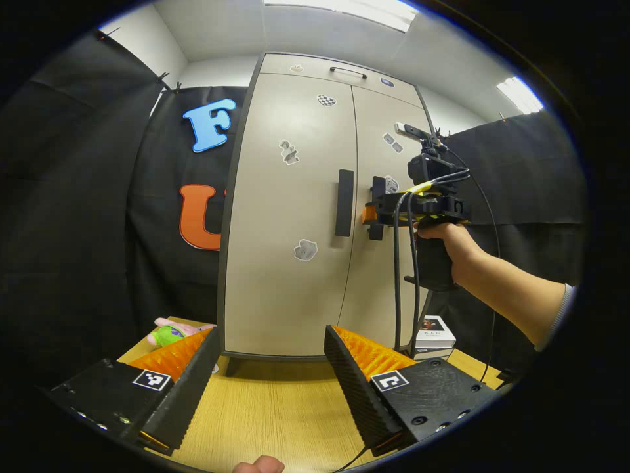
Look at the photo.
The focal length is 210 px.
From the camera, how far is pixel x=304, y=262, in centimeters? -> 40.1
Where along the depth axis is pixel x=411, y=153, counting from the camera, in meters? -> 0.446
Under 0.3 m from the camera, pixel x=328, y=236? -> No
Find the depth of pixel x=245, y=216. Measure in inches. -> 14.6
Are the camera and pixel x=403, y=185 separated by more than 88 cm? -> No
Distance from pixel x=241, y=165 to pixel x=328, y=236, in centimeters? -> 22.9
